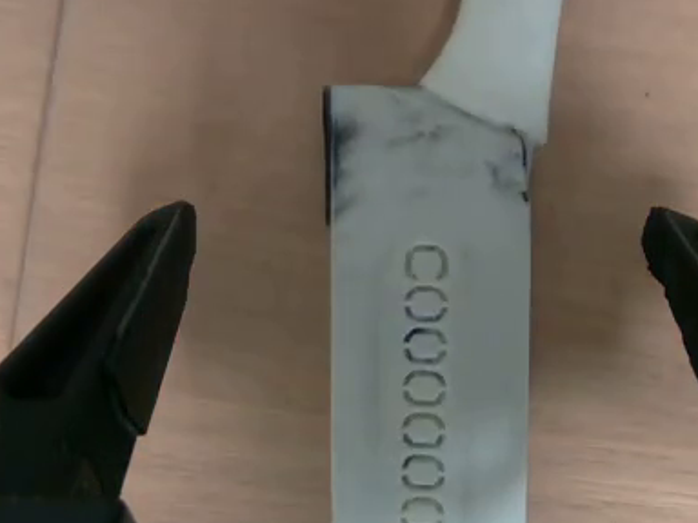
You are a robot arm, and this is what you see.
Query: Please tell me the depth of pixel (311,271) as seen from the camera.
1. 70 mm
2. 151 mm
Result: 2.
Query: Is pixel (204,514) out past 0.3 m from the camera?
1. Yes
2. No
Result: 2.
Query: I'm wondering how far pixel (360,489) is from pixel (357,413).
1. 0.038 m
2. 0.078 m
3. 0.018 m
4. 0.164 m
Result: 3.
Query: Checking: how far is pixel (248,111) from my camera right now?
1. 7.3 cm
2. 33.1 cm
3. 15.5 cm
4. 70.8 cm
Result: 3.
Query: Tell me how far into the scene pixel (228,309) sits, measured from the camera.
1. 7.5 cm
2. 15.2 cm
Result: 2.
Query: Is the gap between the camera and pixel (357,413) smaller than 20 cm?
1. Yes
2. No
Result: 1.
